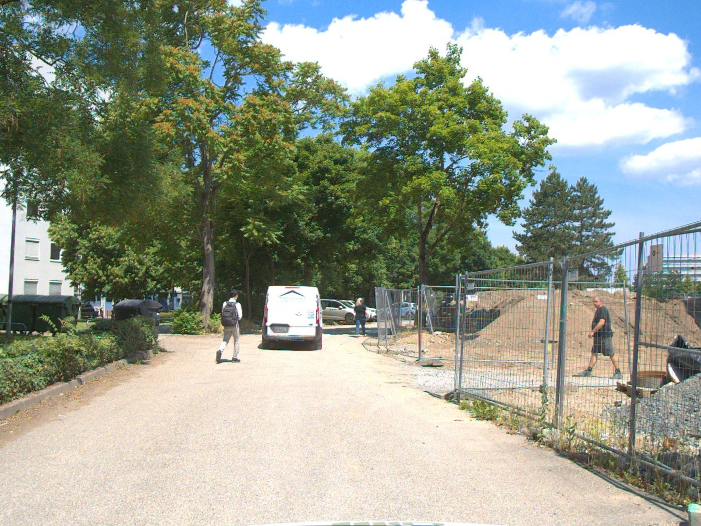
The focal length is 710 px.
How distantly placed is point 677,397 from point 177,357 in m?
12.8

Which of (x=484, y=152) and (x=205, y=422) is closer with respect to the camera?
(x=205, y=422)

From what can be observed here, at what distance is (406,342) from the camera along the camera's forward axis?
1057 inches

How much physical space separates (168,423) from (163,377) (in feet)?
18.6

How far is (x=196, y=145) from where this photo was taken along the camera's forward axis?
3007cm

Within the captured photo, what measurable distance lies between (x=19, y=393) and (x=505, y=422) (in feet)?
20.5

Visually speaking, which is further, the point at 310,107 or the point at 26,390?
the point at 310,107

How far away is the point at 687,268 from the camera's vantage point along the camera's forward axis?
18.1 ft

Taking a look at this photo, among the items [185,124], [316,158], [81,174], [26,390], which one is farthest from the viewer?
[316,158]

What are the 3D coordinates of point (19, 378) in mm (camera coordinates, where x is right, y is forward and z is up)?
(-4194, 8973, -1389)

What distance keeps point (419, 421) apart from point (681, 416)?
3530 millimetres

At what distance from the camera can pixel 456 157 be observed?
33.9m

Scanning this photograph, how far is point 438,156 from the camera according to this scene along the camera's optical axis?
92.9 feet

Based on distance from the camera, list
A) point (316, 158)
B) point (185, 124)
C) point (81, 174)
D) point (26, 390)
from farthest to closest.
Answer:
1. point (316, 158)
2. point (185, 124)
3. point (81, 174)
4. point (26, 390)

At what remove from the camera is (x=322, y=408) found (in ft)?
33.7

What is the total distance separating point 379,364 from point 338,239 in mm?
24741

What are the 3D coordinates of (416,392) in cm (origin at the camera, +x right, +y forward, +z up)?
(117, 1256, -219)

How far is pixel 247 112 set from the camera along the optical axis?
2739 cm

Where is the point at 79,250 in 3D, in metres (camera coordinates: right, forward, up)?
(-17.14, 44.81, 0.73)

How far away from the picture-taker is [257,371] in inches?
621

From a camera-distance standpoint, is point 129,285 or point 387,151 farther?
point 129,285

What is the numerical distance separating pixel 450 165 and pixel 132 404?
23.0m

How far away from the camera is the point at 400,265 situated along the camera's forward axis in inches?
2993
